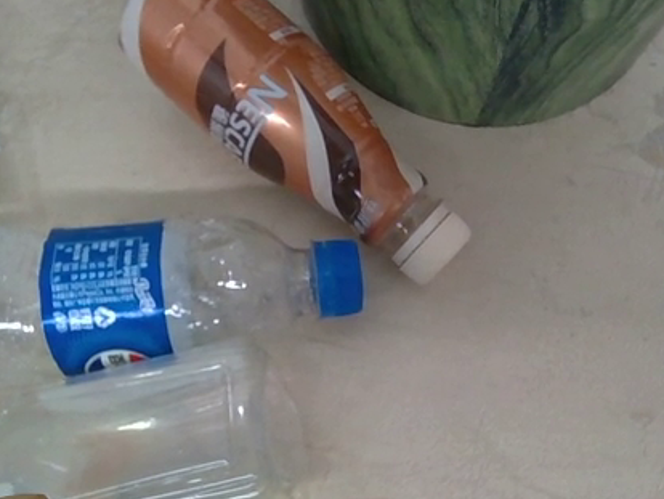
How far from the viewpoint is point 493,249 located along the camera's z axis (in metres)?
0.280

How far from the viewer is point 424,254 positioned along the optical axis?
25.0 cm

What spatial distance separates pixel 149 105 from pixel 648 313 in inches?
9.77

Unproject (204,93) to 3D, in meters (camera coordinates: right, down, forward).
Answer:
(-0.050, -0.060, 0.256)

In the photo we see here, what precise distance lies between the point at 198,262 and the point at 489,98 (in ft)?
0.472

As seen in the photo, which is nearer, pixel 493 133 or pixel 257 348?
pixel 257 348

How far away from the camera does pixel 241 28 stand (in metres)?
0.251

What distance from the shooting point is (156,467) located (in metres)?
0.193

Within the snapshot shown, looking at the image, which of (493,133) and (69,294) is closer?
(69,294)

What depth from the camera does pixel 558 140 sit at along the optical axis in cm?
29.8

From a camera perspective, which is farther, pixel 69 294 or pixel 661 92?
pixel 661 92

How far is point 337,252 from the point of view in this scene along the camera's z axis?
9.56 inches

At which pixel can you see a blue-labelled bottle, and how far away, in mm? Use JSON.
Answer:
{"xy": [114, 297], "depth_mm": 220}

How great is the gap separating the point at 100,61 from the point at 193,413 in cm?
19.9

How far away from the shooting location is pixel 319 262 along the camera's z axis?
241 mm

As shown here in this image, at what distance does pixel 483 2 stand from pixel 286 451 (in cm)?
16.8

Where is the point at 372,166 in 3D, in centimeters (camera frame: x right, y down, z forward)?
(1.6, -3.2, 25.2)

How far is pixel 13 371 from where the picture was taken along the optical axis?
0.228m
